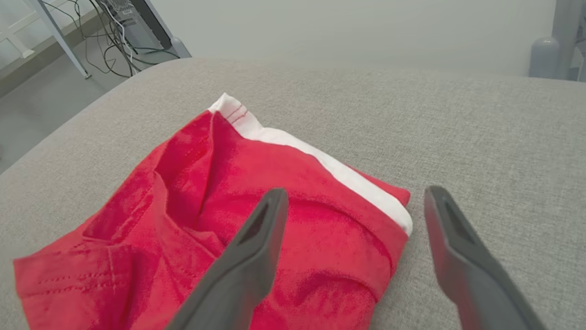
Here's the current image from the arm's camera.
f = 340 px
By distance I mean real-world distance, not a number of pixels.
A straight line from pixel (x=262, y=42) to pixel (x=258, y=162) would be 70.4 centimetres long.
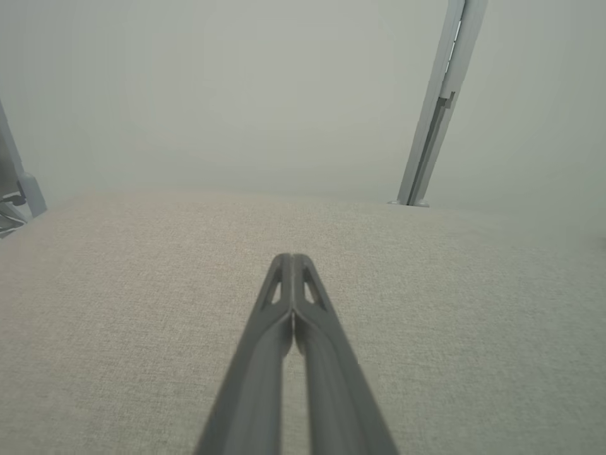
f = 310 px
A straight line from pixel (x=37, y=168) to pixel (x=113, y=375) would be 79.1 centimetres long.
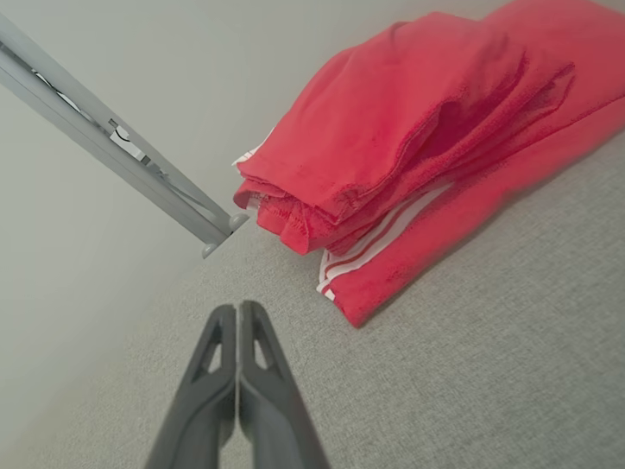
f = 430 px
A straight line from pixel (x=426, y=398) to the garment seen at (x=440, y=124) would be 14.3 centimetres long.
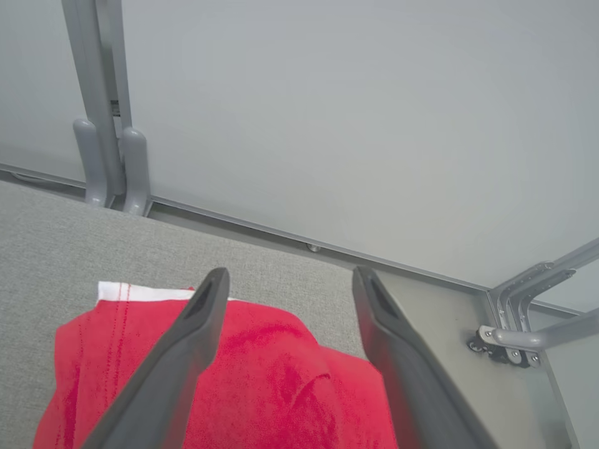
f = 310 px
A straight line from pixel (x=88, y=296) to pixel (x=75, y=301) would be 1.0 centimetres long.
